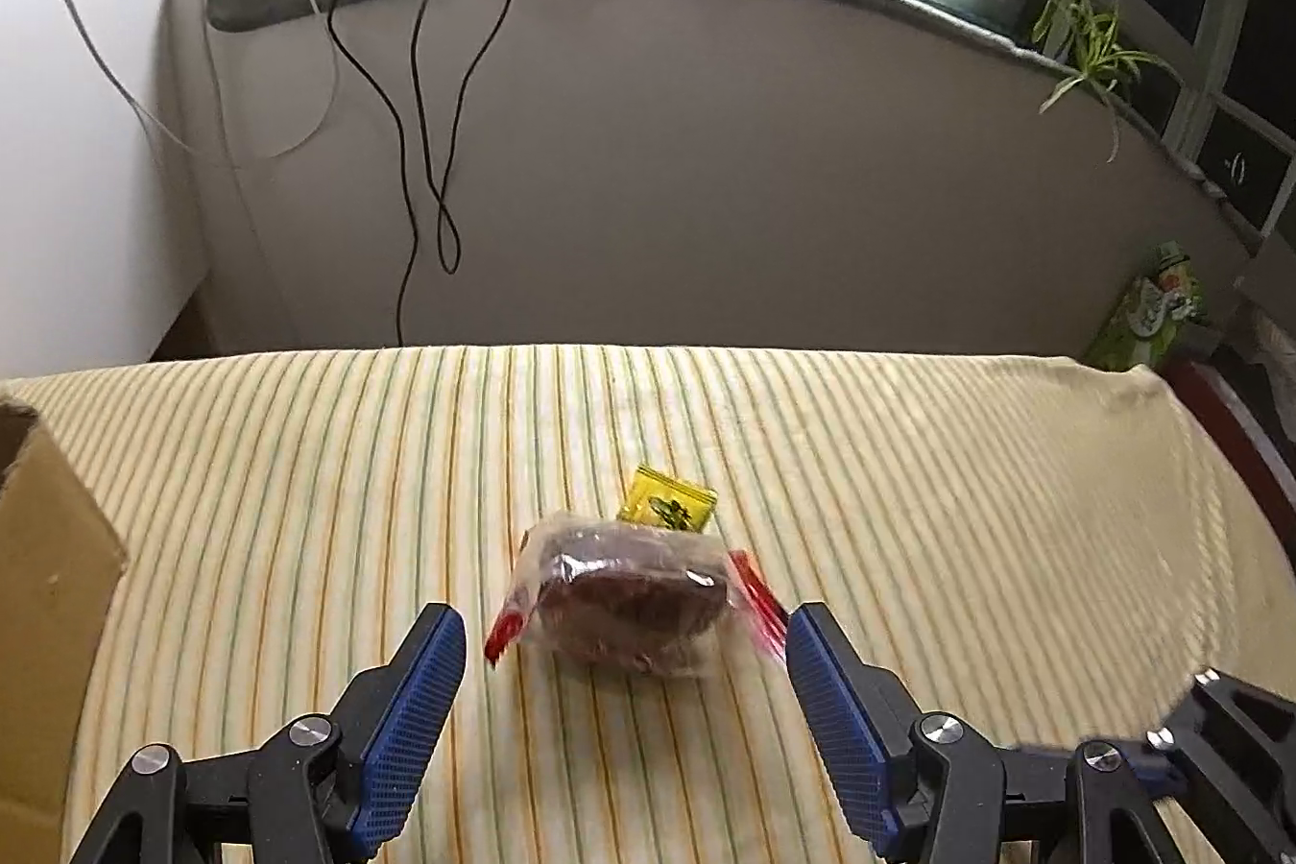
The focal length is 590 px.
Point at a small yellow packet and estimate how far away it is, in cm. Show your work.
Location: (671, 502)
Edge pixels: (627, 489), (709, 521)
Span in the image = sqrt((709 - 627)**2 + (521 - 489)**2) = 88 px
Physical span ~ 2.8 cm
Depth = focal length * physical span / span in the image = 590 * 2.8 / 88 = 18.8 cm
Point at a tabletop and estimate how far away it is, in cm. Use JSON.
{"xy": [925, 493], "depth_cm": 21.1}
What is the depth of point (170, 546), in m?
0.150
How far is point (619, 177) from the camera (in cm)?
47.6
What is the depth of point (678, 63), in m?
0.405
